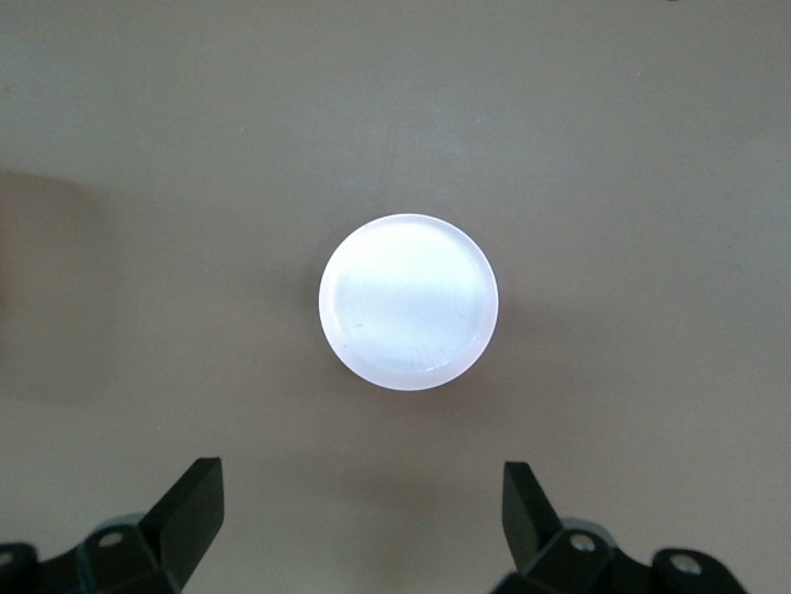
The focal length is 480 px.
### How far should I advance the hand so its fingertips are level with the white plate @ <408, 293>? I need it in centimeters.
Along the tool axis, the white plate @ <408, 293> sits beyond the tool tip by 34.7 cm.

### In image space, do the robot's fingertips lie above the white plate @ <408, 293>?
No.

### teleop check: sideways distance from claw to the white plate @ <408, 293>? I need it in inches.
The left/right displacement of the white plate @ <408, 293> relative to the tool tip is 1.0 in right.

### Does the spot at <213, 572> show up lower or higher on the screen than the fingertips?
In the picture, the spot at <213, 572> appears lower than the fingertips.

